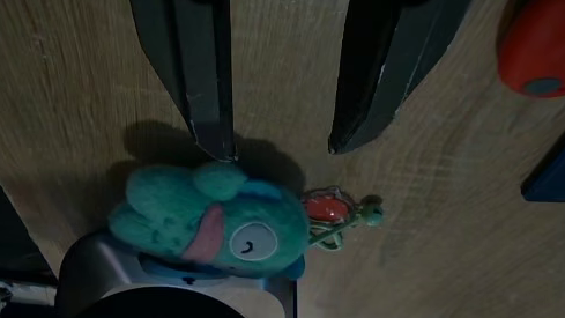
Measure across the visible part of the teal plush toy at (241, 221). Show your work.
Actual span: about 9.4 cm
Edge pixels: (125, 195), (308, 237)
Span in pixels = sqrt((308 - 125)^2 + (237 - 195)^2) = 188 px
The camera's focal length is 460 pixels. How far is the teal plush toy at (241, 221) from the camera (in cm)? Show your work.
Distance from the camera = focal length * actual span / span in pixels = 460 * 9.4 / 188 = 23.0 cm
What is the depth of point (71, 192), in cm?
27.4
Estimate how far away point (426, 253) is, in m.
0.32
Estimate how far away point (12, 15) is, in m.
0.17
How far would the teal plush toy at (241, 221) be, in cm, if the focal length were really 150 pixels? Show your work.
Distance from the camera = focal length * actual span / span in pixels = 150 * 9.4 / 188 = 7.5 cm
